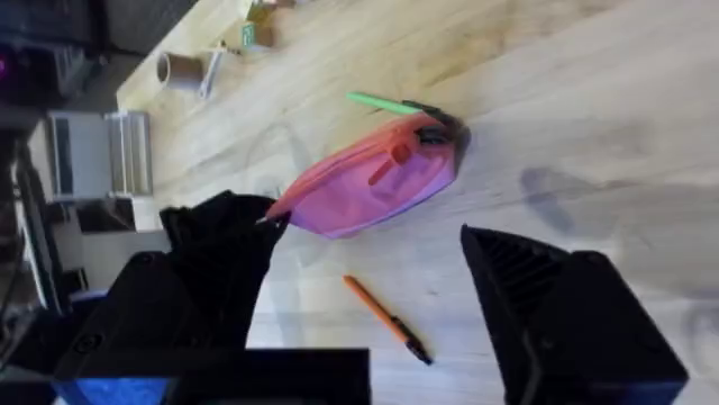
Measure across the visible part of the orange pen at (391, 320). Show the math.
Real span ≈ 13.9 cm
Endpoints: (349, 276), (431, 362)
Span in the image = sqrt((431 - 349)^2 + (362 - 276)^2) = 119 px
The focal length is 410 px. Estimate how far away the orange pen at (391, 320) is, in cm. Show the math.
Depth = focal length * real span / span in the image = 410 * 13.9 / 119 = 47.9 cm
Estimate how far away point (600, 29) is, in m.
0.320
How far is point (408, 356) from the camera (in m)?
0.472
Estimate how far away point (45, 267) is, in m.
0.348
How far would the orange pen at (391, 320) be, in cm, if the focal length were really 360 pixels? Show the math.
Depth = focal length * real span / span in the image = 360 * 13.9 / 119 = 42.1 cm
